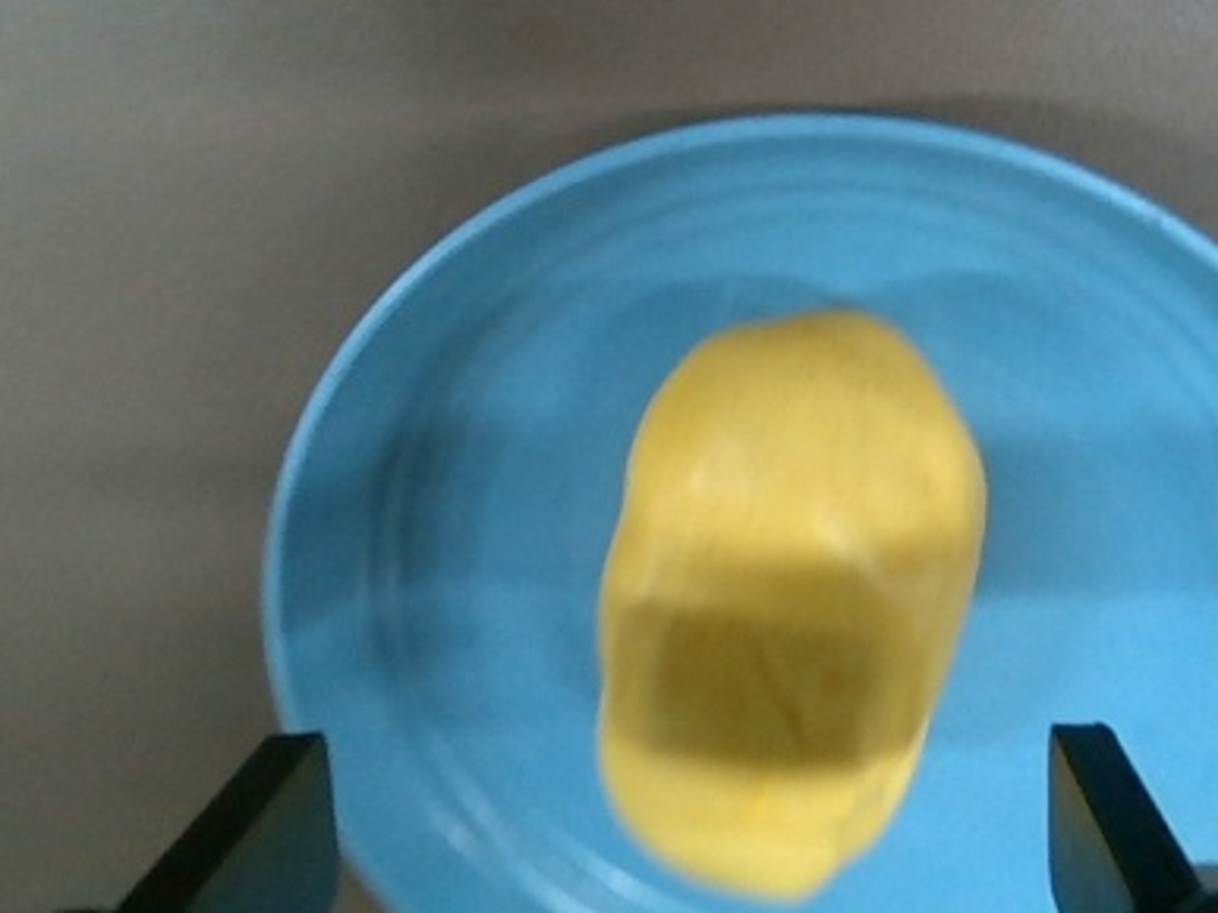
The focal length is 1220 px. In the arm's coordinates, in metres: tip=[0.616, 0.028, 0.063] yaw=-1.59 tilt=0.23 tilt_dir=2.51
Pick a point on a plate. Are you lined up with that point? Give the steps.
Plate: pixel (1200, 587)
Where the gripper would land: (708, 695)
Offset right in the image ~ 0.079 m
Offset up in the image ~ -0.003 m
Image right, in the arm's axes = (cos(yaw), sin(yaw)) = (cos(-1.59), sin(-1.59)) = (-0.019, -1.000)
Image up, in the arm's axes = (-sin(yaw), cos(yaw)) = (1.000, -0.019)
Move = offset right * image right + offset up * image up = 0.079 * (-0.019, -1.000) + (-0.003) * (1.000, -0.019) = (-0.005, -0.079) m
Goal = tip + move = (0.616, 0.028) + (-0.005, -0.079) = (0.611, -0.051) m
Length of the move = sqrt((-0.005)**2 + (-0.079)**2) = 0.079 m
Lined up (within 0.02 m)? 0.079 >= 0.02, so no
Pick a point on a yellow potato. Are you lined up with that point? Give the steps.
Yellow potato: pixel (797, 549)
Where the gripper would land: (708, 695)
Offset right in the image ~ 0.014 m
Offset up in the image ~ 0.024 m
Image right, in the arm's axes = (cos(yaw), sin(yaw)) = (cos(-1.59), sin(-1.59)) = (-0.019, -1.000)
Image up, in the arm's axes = (-sin(yaw), cos(yaw)) = (1.000, -0.019)
Move = offset right * image right + offset up * image up = 0.014 * (-0.019, -1.000) + 0.024 * (1.000, -0.019) = (0.024, -0.014) m
Goal = tip + move = (0.616, 0.028) + (0.024, -0.014) = (0.640, 0.014) m
Length of the move = sqrt(0.024**2 + (-0.014)**2) = 0.028 m
Lined up (within 0.02 m)? 0.028 >= 0.02, so no
